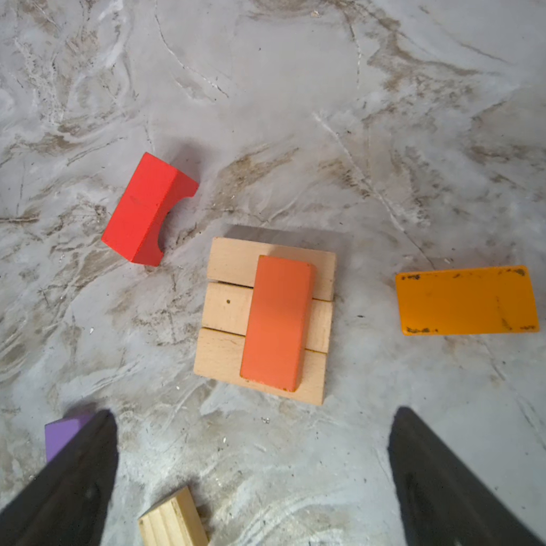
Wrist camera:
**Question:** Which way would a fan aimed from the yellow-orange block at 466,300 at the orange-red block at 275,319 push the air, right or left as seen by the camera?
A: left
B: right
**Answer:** A

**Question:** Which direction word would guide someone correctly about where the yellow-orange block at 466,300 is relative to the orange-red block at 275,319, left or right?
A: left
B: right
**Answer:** B

